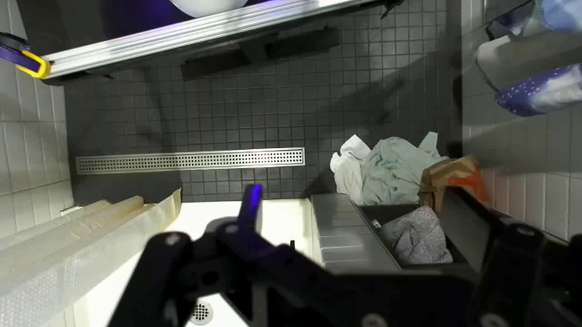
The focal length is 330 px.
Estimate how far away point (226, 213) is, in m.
1.356
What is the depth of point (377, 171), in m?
1.275
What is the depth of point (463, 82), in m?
1.292
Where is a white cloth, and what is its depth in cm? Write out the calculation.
Location: (346, 164)
Endpoints: (330, 166), (361, 170)
Apparent size = sqrt((361 - 330)^2 + (170 - 166)^2) = 31 px
True size ≈ 12.1 cm
Distance from the camera = focal length * true size / apparent size = 330 * 12.1 / 31 = 128.8 cm
